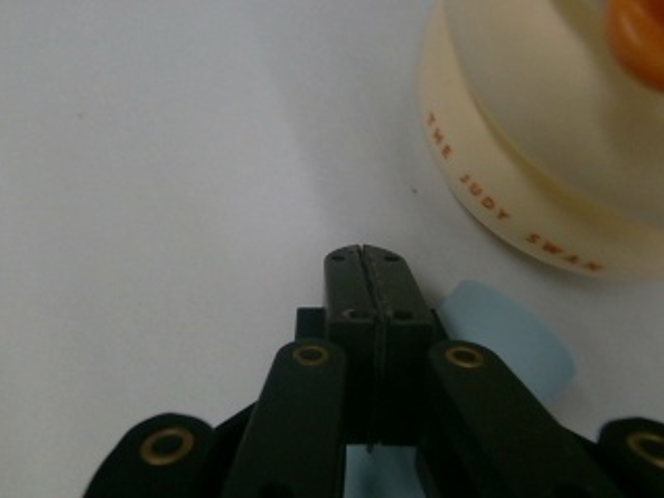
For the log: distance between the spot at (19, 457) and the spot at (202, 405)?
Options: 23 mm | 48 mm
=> 48 mm
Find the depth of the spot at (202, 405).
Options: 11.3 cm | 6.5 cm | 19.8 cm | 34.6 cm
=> 11.3 cm
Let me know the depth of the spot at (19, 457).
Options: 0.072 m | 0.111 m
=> 0.111 m
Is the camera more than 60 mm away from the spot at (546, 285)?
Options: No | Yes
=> Yes
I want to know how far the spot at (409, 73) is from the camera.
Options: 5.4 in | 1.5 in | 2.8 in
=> 5.4 in
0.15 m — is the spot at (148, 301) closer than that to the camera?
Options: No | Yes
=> Yes
